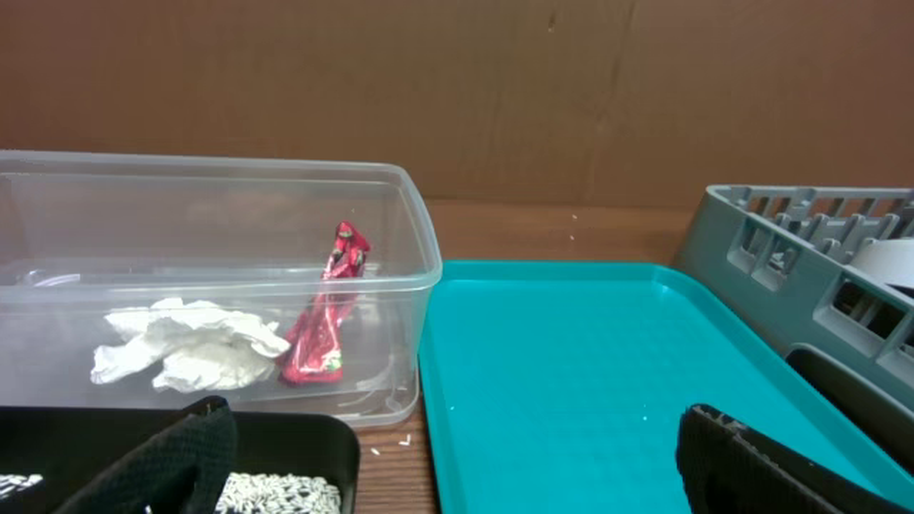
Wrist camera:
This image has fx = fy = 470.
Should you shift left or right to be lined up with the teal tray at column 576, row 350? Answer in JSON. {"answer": "right"}
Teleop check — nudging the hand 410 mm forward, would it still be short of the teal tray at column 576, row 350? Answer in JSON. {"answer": false}
